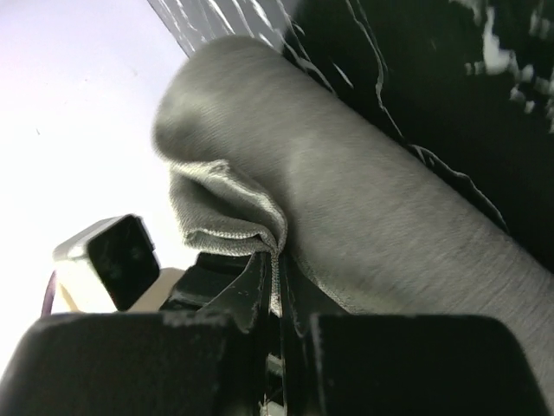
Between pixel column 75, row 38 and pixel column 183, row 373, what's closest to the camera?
Pixel column 183, row 373.
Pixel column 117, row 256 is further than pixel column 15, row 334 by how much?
14.5 cm.
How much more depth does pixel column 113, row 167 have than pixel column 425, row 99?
50.1 cm.
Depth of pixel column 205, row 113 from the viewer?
13.2 cm.
